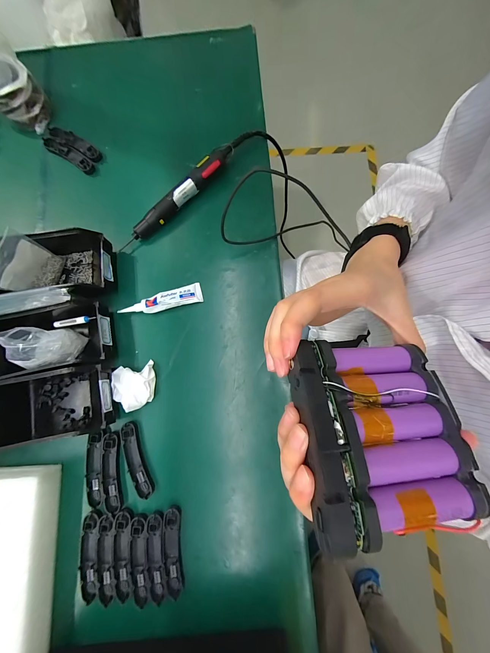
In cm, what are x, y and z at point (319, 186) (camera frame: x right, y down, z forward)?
(46.3, -87.0, 156.5)

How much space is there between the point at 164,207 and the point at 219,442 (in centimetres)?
44.2

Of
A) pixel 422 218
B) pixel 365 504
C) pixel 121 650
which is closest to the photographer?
pixel 365 504

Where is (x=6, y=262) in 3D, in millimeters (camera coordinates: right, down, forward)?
(-389, -105, 409)

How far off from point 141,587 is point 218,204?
26.76 inches

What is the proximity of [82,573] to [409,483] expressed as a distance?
52.8 centimetres

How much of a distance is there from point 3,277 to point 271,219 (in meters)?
0.475

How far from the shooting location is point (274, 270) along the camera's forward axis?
1.576ft

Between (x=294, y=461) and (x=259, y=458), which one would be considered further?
(x=259, y=458)

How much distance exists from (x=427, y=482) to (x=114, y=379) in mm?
444

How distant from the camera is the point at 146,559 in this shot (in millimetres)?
401

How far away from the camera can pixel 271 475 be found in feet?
1.365

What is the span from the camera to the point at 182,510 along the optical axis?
42.0cm

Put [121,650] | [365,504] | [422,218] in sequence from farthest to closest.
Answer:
1. [121,650]
2. [422,218]
3. [365,504]

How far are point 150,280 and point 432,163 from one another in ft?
1.505

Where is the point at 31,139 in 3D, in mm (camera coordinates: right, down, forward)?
(-465, -406, 546)

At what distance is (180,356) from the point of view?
46.3cm

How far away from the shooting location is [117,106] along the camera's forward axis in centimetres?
57.5

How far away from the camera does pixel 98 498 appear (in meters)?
0.421

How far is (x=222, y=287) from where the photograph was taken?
0.475 m

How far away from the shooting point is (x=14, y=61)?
503mm

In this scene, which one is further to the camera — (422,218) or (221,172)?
(221,172)

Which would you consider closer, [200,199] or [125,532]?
[125,532]
